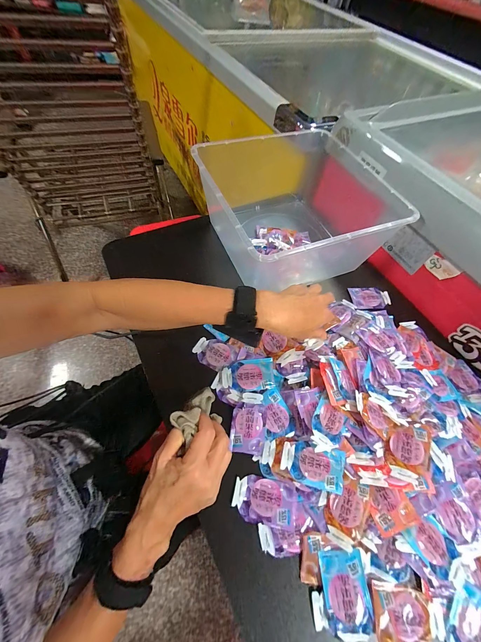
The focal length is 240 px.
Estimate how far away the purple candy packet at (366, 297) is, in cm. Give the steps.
Opposite edges: (351, 300), (390, 298)
Actual size ≈ 7.7 cm
Apparent size = √((390 − 351)² + (300 − 298)²) = 39 px
Distance from the camera = focal length × actual size ÷ apparent size = 240 × 7.7 ÷ 39 = 47.4 cm
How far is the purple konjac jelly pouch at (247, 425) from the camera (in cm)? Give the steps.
Opposite edges: (248, 402), (248, 454)
Actual size ≈ 7.3 cm
Apparent size = 454 − 402 = 52 px
Distance from the camera = focal length × actual size ÷ apparent size = 240 × 7.3 ÷ 52 = 33.7 cm
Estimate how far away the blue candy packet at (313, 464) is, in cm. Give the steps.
Opposite edges: (281, 458), (344, 473)
Actual size ≈ 8.2 cm
Apparent size = √((344 − 281)² + (473 − 458)²) = 65 px
Distance from the camera = focal length × actual size ÷ apparent size = 240 × 8.2 ÷ 65 = 30.3 cm
